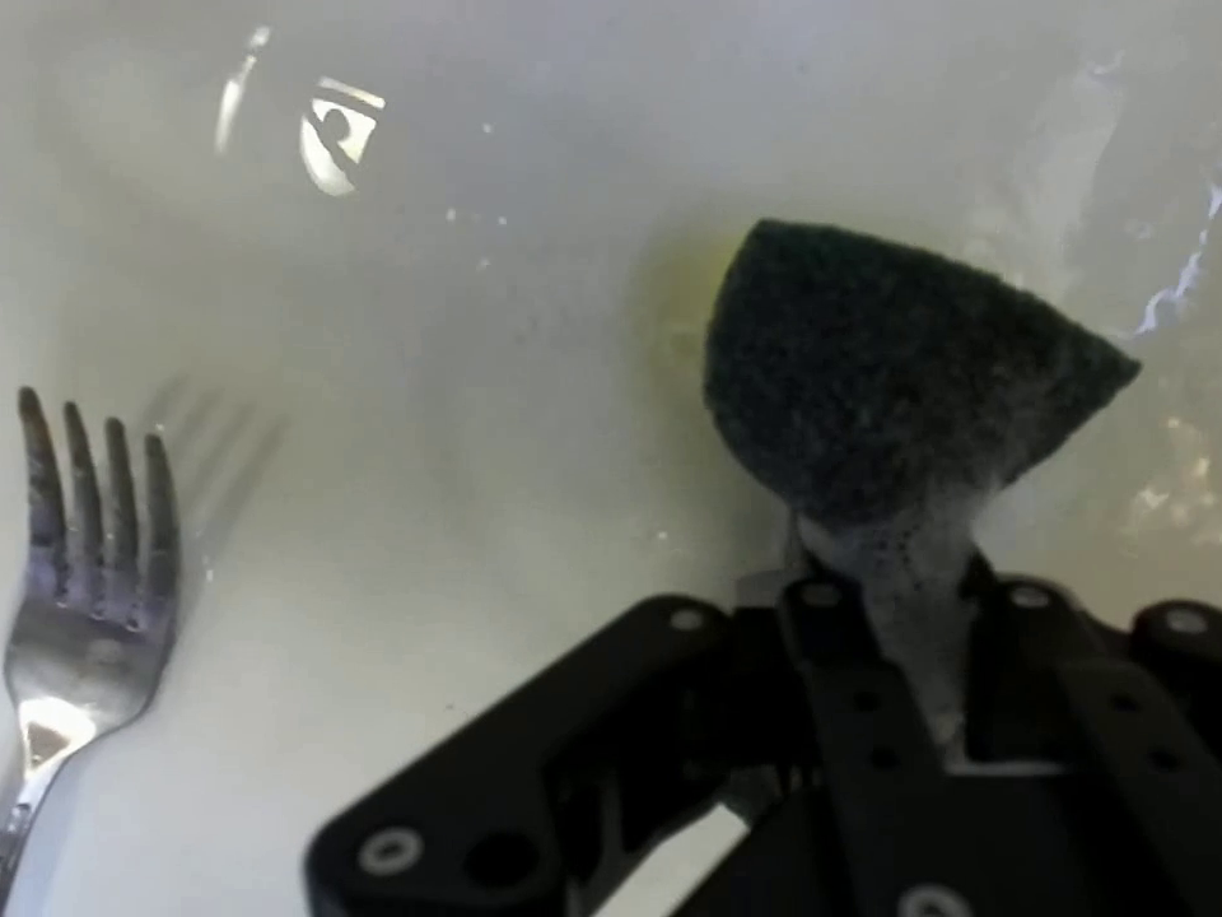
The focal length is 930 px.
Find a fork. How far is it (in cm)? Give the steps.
Pixel: (92, 648)
Edge pixels: (4, 653), (163, 672)
Span in the image = sqrt((163 - 4)^2 + (672 - 653)^2) = 160 px
Real span ≈ 2.8 cm
Depth = focal length * real span / span in the image = 930 * 2.8 / 160 = 16.3 cm
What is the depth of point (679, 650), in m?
0.113
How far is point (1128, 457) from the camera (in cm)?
17.5
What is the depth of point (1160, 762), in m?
0.088
